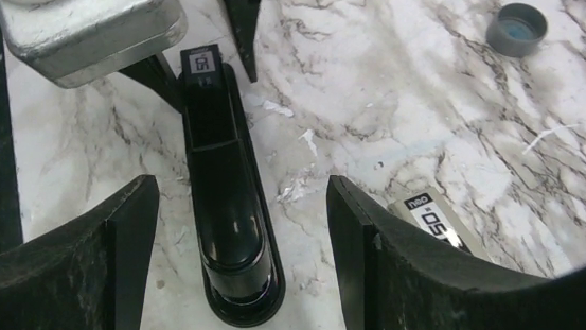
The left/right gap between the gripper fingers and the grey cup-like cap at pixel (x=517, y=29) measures 17.3 cm to the right.
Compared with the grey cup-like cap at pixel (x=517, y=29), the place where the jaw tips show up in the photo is lower.
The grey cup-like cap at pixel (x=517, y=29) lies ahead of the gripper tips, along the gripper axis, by 15.8 cm.
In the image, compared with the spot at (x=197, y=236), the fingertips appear higher.
